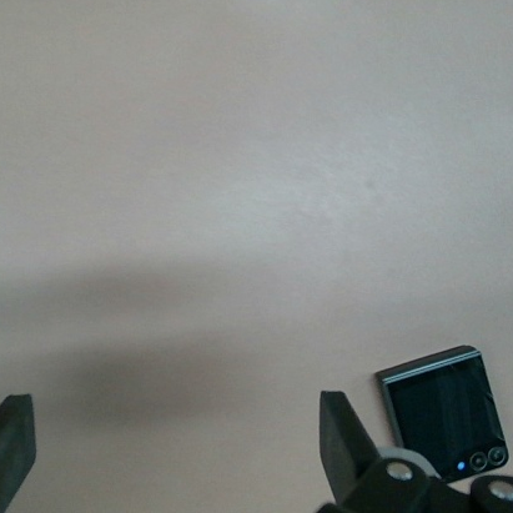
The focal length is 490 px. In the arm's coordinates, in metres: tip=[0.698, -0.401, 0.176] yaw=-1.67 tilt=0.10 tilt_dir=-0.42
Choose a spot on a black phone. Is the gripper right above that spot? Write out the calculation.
Black phone: at (437, 395)
Where the gripper would land: (187, 309)
Gap right in the picture ≈ 0.175 m
Gap up in the picture ≈ -0.064 m
Picture right, in the arm's axes = (cos(yaw), sin(yaw)) = (cos(-1.67), sin(-1.67)) = (-0.099, -0.995)
Picture up, in the arm's axes = (-sin(yaw), cos(yaw)) = (0.995, -0.099)
Move = gap right × picture right + gap up × picture up = 0.175 × (-0.099, -0.995) + (-0.064) × (0.995, -0.099) = (-0.081, -0.168) m
Goal = tip + move = (0.698, -0.401) + (-0.081, -0.168) = (0.617, -0.569) m
Distance to move = √((-0.081)² + (-0.168)²) = 0.187 m
Lined up (within 0.02 m)? 0.187 ≥ 0.02, so no
